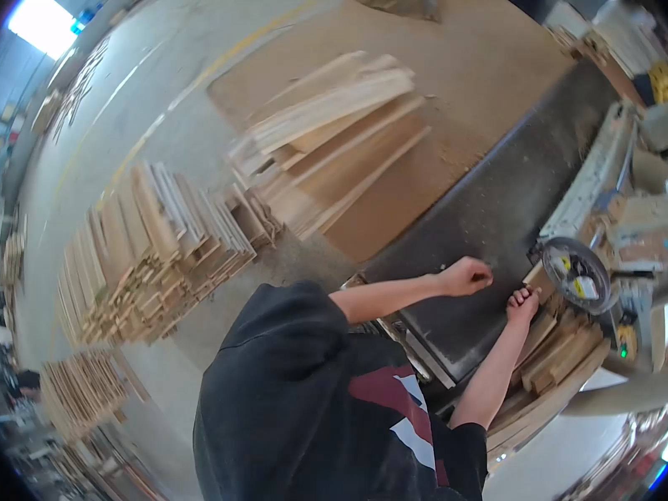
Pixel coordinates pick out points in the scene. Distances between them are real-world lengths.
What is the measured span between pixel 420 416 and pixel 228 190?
4.753ft

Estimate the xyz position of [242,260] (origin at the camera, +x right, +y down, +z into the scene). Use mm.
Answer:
(-471, 54, 1264)

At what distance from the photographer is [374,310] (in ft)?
1.456

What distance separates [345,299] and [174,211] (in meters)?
0.687

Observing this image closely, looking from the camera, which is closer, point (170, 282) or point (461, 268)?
point (461, 268)

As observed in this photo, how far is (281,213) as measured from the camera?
1.910 feet

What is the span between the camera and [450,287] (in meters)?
0.500

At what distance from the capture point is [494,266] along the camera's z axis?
56.0cm

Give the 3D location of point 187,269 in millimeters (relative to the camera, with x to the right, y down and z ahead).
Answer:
(-598, 83, 930)

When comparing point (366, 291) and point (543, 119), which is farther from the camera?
point (543, 119)

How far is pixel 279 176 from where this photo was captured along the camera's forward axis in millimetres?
577

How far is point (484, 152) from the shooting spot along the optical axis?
1.947 ft

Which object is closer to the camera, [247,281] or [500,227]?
[500,227]

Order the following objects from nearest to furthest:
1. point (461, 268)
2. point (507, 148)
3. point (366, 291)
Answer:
point (366, 291) → point (461, 268) → point (507, 148)

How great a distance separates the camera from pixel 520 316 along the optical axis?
46.3 cm

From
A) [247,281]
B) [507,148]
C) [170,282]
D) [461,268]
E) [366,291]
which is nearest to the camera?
[366,291]

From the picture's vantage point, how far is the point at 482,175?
0.571 metres

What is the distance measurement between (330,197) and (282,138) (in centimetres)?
17.3

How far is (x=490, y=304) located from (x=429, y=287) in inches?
9.05

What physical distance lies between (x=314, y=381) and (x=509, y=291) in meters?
0.605

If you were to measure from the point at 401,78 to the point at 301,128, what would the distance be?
0.264 m

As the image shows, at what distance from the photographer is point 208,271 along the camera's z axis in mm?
1074

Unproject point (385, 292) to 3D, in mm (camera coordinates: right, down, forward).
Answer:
(93, 76, 458)
